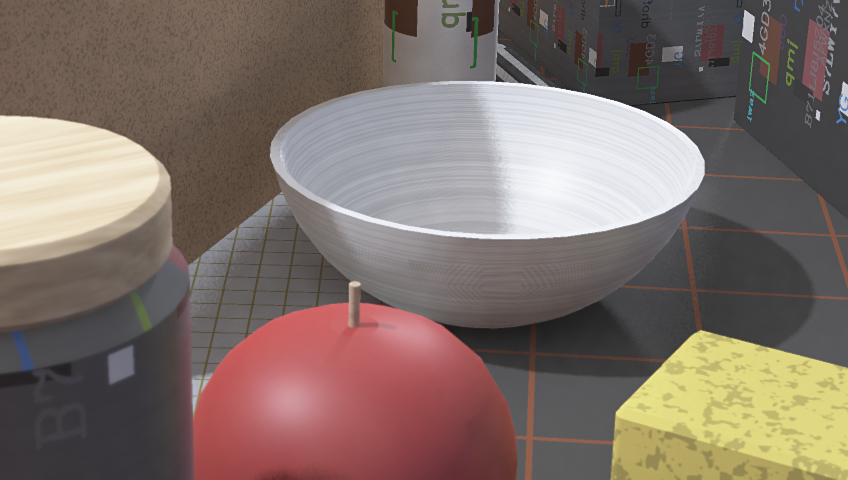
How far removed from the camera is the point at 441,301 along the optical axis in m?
0.556

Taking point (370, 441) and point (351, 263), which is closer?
point (370, 441)

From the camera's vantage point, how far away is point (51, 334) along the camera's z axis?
1.043 feet

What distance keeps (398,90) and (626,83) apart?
0.159m

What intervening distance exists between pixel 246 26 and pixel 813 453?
25.8 centimetres

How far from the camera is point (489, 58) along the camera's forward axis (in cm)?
70.2

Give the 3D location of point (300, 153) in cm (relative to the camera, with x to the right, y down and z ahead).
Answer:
(-4.0, -2.8, 61.2)

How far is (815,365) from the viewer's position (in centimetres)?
50.6

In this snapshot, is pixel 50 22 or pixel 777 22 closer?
pixel 50 22

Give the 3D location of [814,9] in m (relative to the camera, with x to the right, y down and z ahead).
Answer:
(0.141, -0.084, 0.689)

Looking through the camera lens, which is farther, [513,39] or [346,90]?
[513,39]

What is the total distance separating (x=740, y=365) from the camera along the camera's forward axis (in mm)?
505

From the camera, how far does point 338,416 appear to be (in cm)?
40.5

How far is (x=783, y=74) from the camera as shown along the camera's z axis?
719 mm

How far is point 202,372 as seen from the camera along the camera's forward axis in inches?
21.77

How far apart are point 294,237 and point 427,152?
5.4 cm

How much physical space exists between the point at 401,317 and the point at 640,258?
0.146 m
